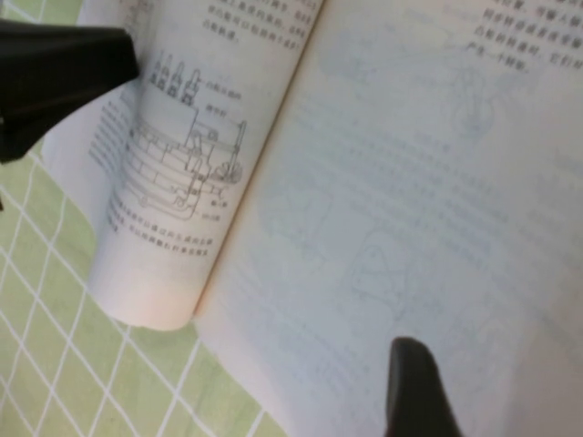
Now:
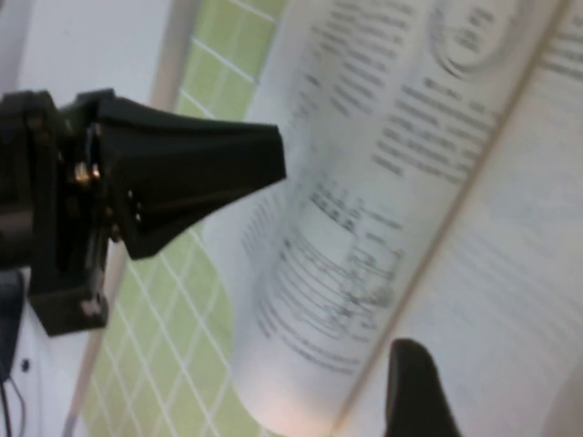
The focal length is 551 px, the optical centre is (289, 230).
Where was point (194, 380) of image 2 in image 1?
[49, 307]
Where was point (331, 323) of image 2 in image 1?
[178, 204]
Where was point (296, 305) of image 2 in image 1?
[142, 190]
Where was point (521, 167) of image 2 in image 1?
[349, 29]
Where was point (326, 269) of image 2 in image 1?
[169, 148]
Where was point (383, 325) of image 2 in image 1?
[233, 202]
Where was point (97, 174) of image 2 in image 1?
out of view
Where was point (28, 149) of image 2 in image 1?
out of view
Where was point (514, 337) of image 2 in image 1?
[350, 192]
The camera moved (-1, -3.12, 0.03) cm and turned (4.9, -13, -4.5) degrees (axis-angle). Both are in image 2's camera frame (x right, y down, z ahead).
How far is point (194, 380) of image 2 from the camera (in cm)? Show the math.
Same point in image 1: (49, 307)
Lens distortion: small
With the camera's turn undone = (49, 307) rotated by (-4.9, 13, 4.5) degrees = (178, 335)
Parallax in y = 335 - 380 = -45 px
Pixels from centre = 335 - 230 = 105 px
Depth = (focal length × move down - pixels from centre × move ahead) / parallax = (551 × (-3.12) - 105 × 0.03) / (-45) = (-1719.12 - 3.15) / (-45) = -1722.27 / (-45) = 38.3 cm
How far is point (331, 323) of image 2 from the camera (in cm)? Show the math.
Same point in image 1: (178, 204)
Lens distortion: small
With the camera's turn undone = (178, 204) rotated by (-4.9, 13, 4.5) degrees = (305, 248)
Parallax in y = 248 - 323 = -75 px
Pixels from centre = 248 - 230 = 18 px
Depth = (focal length × move down - pixels from centre × move ahead) / parallax = (551 × (-3.12) - 18 × 0.03) / (-75) = (-1719.12 - 0.54) / (-75) = -1719.66 / (-75) = 22.9 cm
